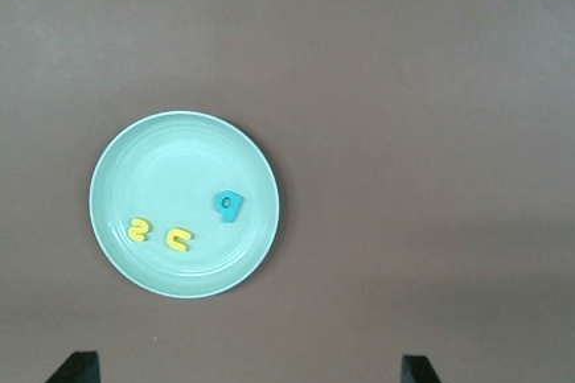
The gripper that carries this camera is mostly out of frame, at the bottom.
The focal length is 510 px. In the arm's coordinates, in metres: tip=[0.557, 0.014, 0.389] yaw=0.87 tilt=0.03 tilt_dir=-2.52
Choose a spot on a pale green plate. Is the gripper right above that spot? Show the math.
Pale green plate: pixel (168, 156)
Going straight down, the gripper lands at: (287, 196)
Offset right in the picture ≈ -0.125 m
Offset up in the picture ≈ 0.045 m
Picture right, in the arm's axes = (cos(yaw), sin(yaw)) = (cos(0.87), sin(0.87)) = (0.645, 0.764)
Picture up, in the arm's axes = (-sin(yaw), cos(yaw)) = (-0.764, 0.645)
Move = offset right × picture right + offset up × picture up = -0.125 × (0.645, 0.764) + 0.045 × (-0.764, 0.645) = (-0.115, -0.066) m
Goal = tip + move = (0.557, 0.014) + (-0.115, -0.066) = (0.442, -0.052) m
Length of the move = √((-0.115)² + (-0.066)²) = 0.133 m
Lined up (within 0.02 m)? 0.133 ≥ 0.02, so no
